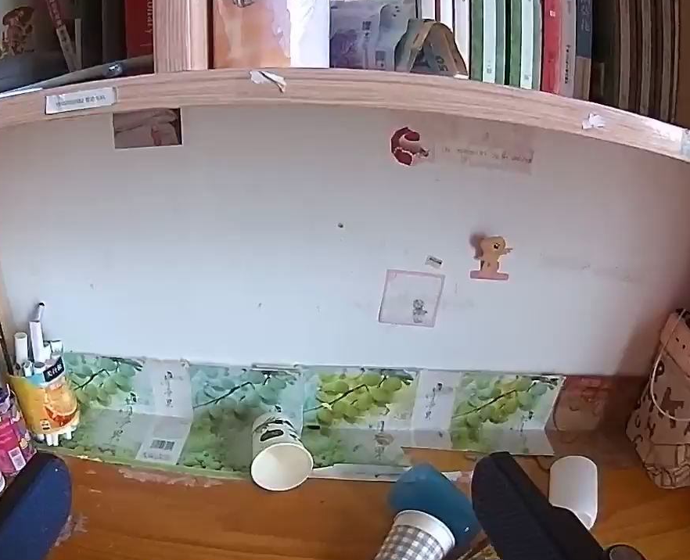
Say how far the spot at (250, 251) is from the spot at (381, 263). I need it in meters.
I'd say 0.154 meters.

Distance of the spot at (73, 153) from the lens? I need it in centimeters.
Roughly 49.5 centimeters.

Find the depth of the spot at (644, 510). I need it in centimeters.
It's roughly 51.6 centimeters from the lens.

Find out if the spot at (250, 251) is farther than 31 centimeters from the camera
yes

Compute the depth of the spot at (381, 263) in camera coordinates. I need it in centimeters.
About 56.6 centimeters from the camera.

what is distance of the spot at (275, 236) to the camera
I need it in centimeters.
Close to 54.9 centimeters.

